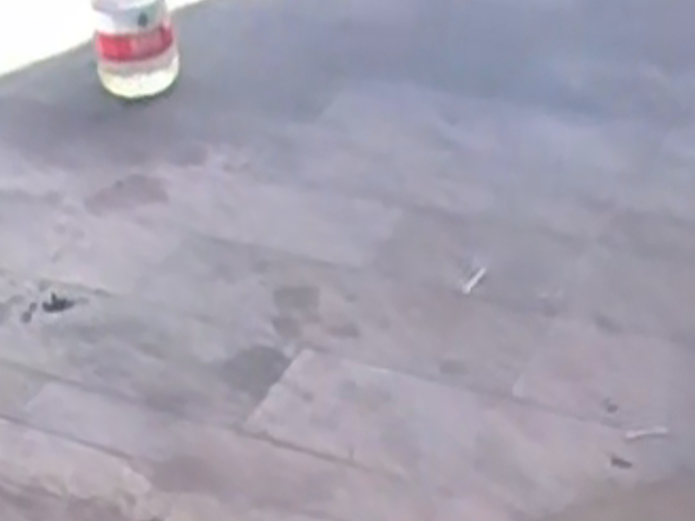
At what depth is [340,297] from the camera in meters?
1.779

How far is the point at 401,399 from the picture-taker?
1635 mm

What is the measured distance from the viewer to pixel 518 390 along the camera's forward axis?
1666 mm

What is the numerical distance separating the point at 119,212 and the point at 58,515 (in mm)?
564

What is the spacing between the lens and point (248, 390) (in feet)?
5.336

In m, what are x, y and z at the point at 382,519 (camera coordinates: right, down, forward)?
(0.039, 0.290, 1.485)

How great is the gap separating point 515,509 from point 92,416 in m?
0.518

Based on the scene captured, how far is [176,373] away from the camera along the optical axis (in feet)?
5.354

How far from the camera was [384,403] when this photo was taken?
1.632 metres

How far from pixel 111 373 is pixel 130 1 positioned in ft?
1.973

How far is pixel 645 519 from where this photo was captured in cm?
147.2

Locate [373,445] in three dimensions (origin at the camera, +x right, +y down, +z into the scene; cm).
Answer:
(3.0, 21.6, 155.5)

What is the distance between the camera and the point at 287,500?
1.506 metres

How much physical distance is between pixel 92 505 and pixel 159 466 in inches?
3.73

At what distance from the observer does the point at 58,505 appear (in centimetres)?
149.6
